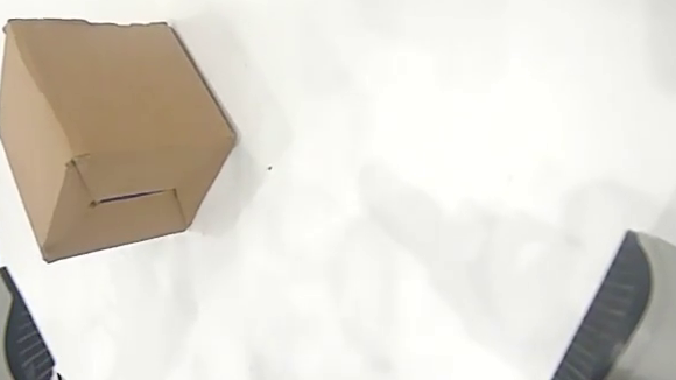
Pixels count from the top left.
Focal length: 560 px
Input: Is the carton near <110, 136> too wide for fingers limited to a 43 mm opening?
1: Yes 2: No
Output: 1
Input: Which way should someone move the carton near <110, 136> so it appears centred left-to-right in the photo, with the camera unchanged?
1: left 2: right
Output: 2
